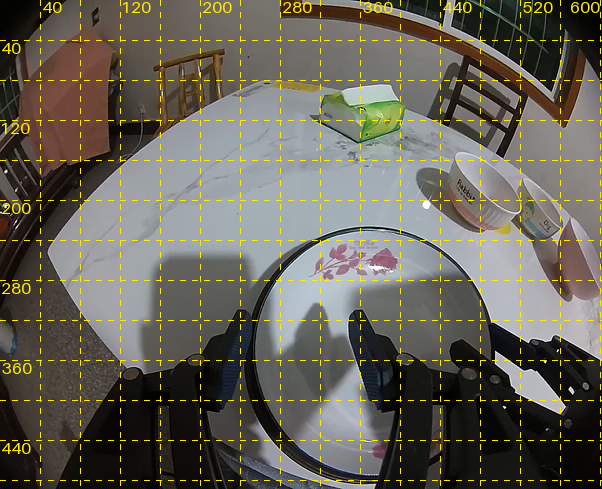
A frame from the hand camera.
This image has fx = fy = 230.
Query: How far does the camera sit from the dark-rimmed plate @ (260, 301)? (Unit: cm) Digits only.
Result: 13.9
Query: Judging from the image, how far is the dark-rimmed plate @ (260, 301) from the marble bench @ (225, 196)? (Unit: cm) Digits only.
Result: 15.8
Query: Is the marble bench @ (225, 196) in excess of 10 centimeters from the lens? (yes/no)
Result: yes
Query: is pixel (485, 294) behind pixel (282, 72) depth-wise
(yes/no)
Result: no
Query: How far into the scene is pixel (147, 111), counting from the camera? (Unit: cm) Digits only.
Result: 134.8
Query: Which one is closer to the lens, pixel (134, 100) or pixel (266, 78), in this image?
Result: pixel (266, 78)
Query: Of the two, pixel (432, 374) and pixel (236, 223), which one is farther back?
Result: pixel (236, 223)
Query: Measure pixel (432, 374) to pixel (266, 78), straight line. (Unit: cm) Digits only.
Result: 135.7
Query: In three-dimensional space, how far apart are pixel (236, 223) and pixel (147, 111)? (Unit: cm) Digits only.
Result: 203.9
